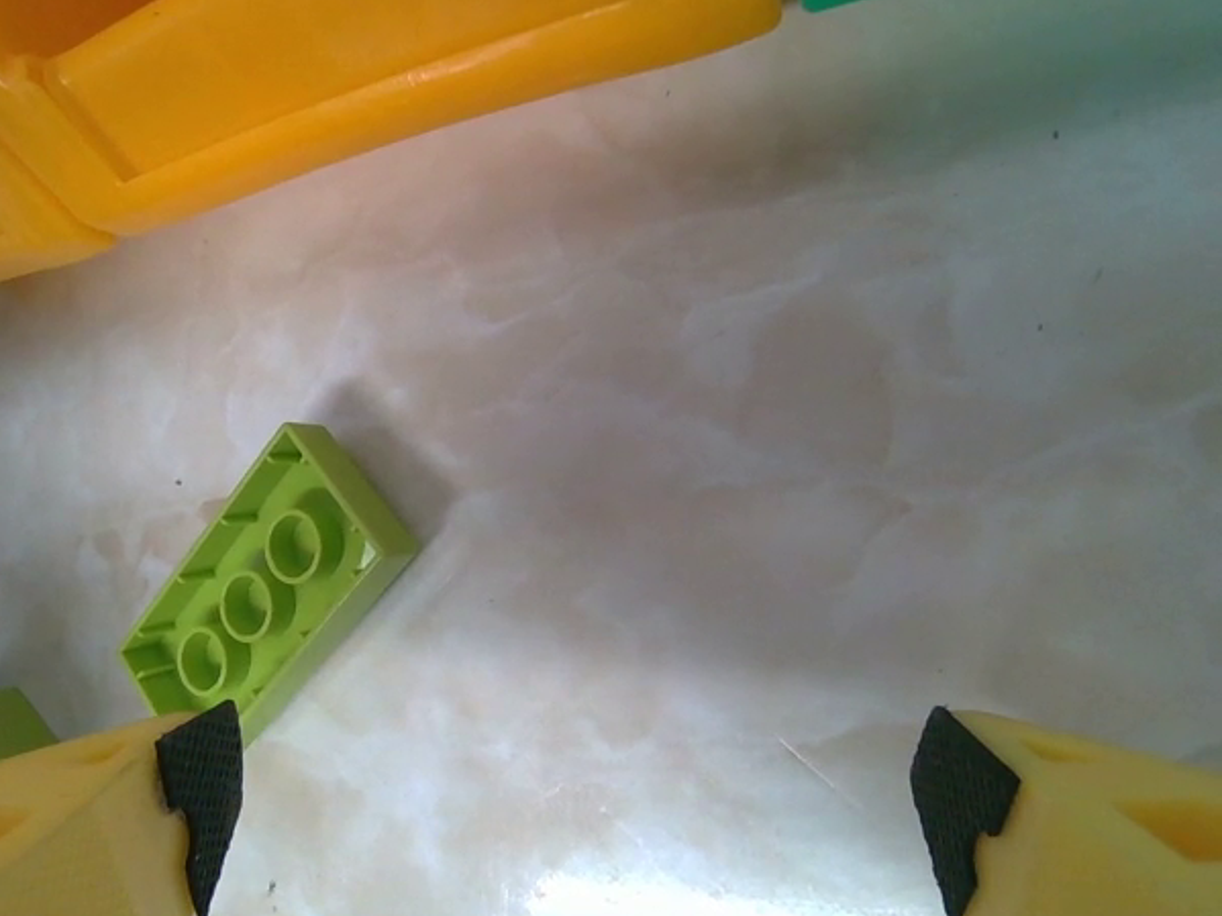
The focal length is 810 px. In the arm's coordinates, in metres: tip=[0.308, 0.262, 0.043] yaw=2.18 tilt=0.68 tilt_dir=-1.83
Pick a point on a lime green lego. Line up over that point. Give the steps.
Lime green lego: at (304, 547)
Going straight down, the gripper lands at: (674, 688)
Error right in the picture: about -0.068 m
Error up in the picture: about 0.020 m
Picture right, in the arm's axes = (cos(yaw), sin(yaw)) = (cos(2.18), sin(2.18)) = (-0.572, 0.820)
Picture up, in the arm's axes = (-sin(yaw), cos(yaw)) = (-0.820, -0.572)
Move = error right * picture right + error up * picture up = -0.068 * (-0.572, 0.820) + 0.020 * (-0.820, -0.572) = (0.022, -0.067) m
Target = tip + move = (0.308, 0.262) + (0.022, -0.067) = (0.330, 0.195) m
Distance to move = sqrt(0.022^2 + (-0.067)^2) = 0.071 m
Lined up before the move (within 0.02 m)? 0.071 >= 0.02, so no
